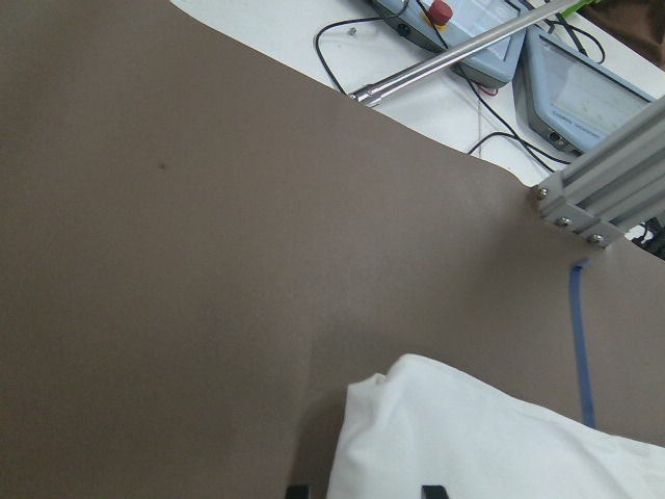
Q: How far does the camera sit from the spot at pixel (562,294)?
A: The spot at pixel (562,294) sits about 33.0 cm away.
Q: How far does the camera sit from the spot at pixel (157,360)?
A: The spot at pixel (157,360) sits about 19.7 cm away.
Q: How far does the camera sit from the spot at pixel (112,337)?
A: The spot at pixel (112,337) sits about 19.4 cm away.
Q: How far does the camera sit from the spot at pixel (398,418)?
A: The spot at pixel (398,418) sits about 20.5 cm away.
Q: How far does the camera sit from the spot at pixel (333,370)?
A: The spot at pixel (333,370) sits about 22.9 cm away.
Q: How far does the camera sit from the spot at pixel (145,58)?
A: The spot at pixel (145,58) sits about 26.9 cm away.
Q: How far away from the viewer does the spot at pixel (294,311) sit?
A: Depth: 23.6 cm.
